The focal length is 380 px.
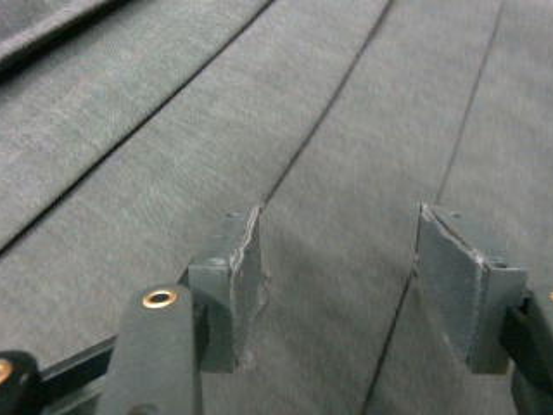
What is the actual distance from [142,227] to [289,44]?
0.10 metres

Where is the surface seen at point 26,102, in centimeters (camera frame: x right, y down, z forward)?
(-10.6, -4.5, 16.8)

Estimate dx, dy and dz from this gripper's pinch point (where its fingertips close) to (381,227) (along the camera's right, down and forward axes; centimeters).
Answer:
(1.8, 0.0, 1.4)

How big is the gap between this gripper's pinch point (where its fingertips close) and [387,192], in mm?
32

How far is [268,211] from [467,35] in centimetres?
12.4

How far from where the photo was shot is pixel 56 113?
0.535 feet

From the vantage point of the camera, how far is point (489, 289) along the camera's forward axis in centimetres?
6.6

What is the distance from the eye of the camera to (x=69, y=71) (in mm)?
174

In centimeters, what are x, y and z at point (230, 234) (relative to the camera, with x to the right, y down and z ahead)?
(-1.0, 0.6, 8.3)

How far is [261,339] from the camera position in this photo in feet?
0.37

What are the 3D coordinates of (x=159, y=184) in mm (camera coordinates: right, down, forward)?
(-43, -9, 143)

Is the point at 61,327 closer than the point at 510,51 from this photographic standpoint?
Yes

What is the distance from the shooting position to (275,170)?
0.14 metres

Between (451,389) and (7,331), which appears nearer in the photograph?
(451,389)

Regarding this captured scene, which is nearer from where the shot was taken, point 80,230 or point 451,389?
point 451,389

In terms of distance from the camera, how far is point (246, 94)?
0.519 feet

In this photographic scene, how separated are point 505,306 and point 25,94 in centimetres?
19.5

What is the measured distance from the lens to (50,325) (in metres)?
0.12

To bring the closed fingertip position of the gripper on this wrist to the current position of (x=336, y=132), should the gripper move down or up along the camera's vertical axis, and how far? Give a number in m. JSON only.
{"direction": "up", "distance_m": 0.036}

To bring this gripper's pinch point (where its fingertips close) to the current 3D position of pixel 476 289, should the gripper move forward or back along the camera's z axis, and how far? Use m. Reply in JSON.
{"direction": "back", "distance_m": 0.043}

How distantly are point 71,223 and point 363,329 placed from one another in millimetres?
107

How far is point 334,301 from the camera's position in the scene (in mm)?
115

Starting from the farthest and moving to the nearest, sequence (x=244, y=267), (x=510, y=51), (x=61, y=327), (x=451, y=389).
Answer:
(x=510, y=51)
(x=61, y=327)
(x=451, y=389)
(x=244, y=267)

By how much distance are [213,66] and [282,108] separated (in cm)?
4.0

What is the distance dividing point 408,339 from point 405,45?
0.13 meters

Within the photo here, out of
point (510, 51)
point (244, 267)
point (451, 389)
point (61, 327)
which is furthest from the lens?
point (510, 51)

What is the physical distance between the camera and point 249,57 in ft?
0.55
